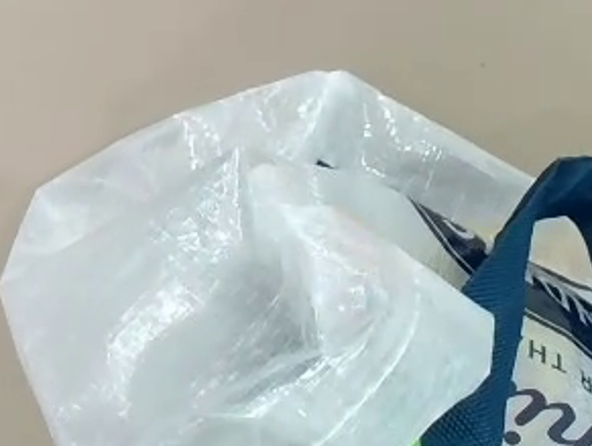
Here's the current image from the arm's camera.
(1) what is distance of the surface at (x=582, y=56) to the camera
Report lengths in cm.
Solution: 33.9
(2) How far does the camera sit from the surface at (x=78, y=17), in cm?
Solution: 27.5
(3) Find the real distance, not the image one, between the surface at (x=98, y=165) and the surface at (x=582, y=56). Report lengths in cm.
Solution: 23.4
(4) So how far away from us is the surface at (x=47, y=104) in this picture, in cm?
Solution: 27.4
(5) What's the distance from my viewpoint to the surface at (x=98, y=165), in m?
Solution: 0.264
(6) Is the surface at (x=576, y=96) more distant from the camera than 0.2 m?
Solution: yes
